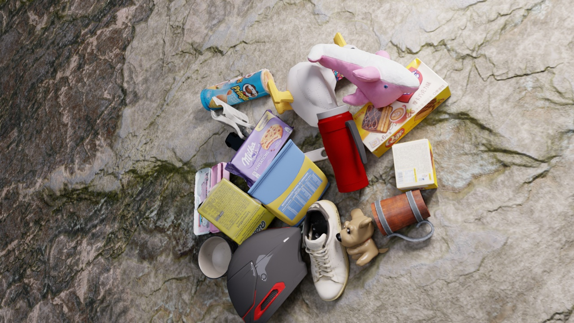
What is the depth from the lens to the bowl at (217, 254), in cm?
114.1
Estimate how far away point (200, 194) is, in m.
1.186
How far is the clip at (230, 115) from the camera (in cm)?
118.3
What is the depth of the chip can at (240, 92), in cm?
123.4
